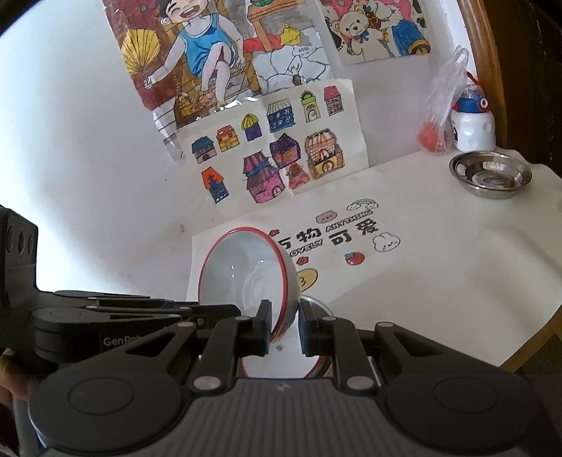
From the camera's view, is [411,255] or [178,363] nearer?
[178,363]

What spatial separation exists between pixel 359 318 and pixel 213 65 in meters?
0.494

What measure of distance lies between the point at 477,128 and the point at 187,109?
0.612 m

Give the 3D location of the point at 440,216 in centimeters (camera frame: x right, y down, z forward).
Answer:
(24.9, -4.5, 35.8)

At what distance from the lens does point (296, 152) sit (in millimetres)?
526

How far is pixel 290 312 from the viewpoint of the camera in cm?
13.8

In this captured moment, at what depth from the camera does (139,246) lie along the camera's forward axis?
576 millimetres

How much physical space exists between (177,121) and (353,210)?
1.262ft

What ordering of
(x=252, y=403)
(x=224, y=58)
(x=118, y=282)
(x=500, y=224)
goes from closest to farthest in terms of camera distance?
(x=252, y=403) < (x=500, y=224) < (x=224, y=58) < (x=118, y=282)

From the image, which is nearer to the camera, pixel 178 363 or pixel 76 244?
pixel 178 363

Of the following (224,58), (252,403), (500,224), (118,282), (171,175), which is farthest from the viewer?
(118,282)

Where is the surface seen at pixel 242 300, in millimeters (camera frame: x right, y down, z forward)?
(-31, 41, 185)

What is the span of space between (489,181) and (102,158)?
2.569 ft

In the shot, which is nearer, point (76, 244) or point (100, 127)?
point (100, 127)

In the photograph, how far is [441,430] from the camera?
35 mm

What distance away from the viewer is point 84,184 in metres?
0.461

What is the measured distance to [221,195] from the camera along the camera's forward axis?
550 millimetres

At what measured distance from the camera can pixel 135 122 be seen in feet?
1.387

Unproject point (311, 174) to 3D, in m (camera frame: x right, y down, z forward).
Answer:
(0.058, -0.153, 0.557)

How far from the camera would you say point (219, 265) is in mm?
183

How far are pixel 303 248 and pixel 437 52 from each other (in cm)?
58.6

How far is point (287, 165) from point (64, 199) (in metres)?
0.558

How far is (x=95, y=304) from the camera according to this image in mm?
135
